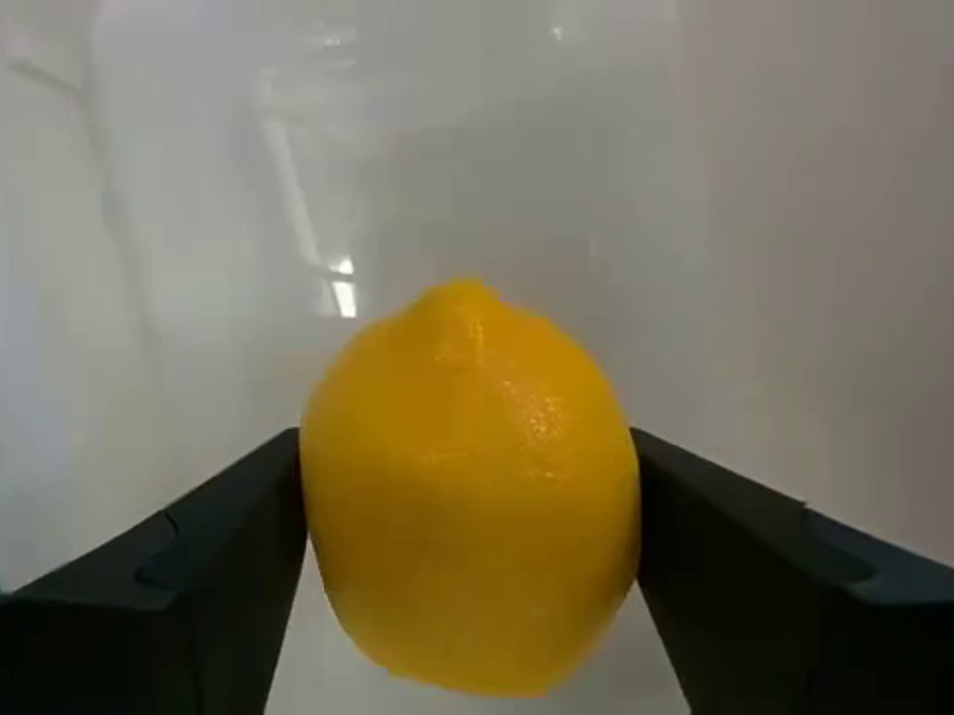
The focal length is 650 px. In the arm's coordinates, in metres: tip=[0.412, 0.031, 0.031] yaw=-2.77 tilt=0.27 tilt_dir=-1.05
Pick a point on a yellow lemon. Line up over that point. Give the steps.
Yellow lemon: pixel (468, 495)
Spot straight below the gripper: (480, 468)
Gap right in the picture ≈ -0.004 m
Gap up in the picture ≈ 0.006 m (measured parallel to the ground, though from here the point appears below the landing spot)
Picture right, in the arm's axes = (cos(yaw), sin(yaw)) = (cos(-2.77), sin(-2.77)) = (-0.932, -0.363)
Picture up, in the arm's axes = (-sin(yaw), cos(yaw)) = (0.363, -0.932)
Move = gap right · picture right + gap up · picture up = -0.004 · (-0.932, -0.363) + 0.006 · (0.363, -0.932) = (0.006, -0.004) m
Target = tip + move = (0.412, 0.031) + (0.006, -0.004) = (0.418, 0.027) m
Distance to move = √(0.006² + (-0.004)²) = 0.007 m
Already lined up (within 0.02 m)? 0.007 < 0.02, so yes
